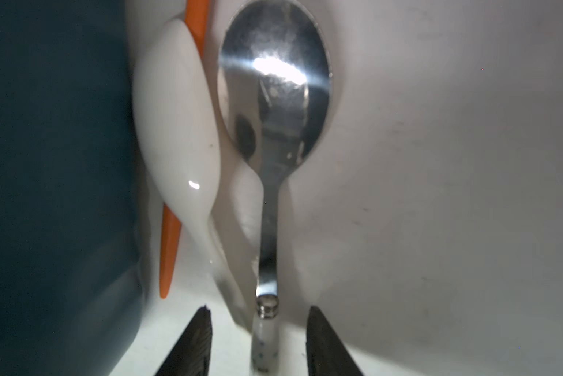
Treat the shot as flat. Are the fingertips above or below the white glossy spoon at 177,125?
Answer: below
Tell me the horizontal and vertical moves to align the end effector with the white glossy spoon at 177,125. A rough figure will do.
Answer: left 23 mm, up 68 mm
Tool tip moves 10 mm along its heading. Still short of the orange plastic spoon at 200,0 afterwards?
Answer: yes
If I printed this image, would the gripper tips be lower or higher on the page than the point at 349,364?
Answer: higher
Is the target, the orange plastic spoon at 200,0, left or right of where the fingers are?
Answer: left
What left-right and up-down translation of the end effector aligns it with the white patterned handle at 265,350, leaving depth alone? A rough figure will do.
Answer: right 5 mm, down 5 mm
